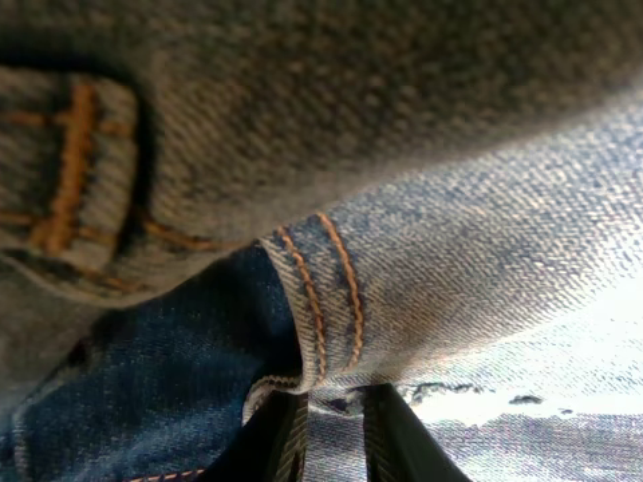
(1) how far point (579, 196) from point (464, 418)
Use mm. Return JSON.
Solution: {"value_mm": 75}
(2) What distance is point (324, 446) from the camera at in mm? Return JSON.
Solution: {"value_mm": 115}
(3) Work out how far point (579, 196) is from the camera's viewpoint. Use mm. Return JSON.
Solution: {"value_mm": 67}
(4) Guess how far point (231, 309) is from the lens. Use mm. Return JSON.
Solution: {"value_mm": 86}
